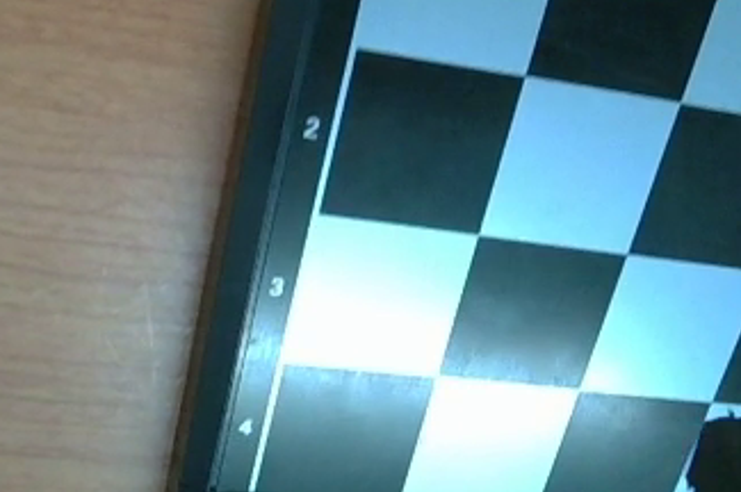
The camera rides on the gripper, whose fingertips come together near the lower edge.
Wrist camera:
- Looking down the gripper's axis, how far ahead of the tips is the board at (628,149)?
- 80 mm.
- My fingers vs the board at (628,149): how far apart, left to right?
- 66 mm right.
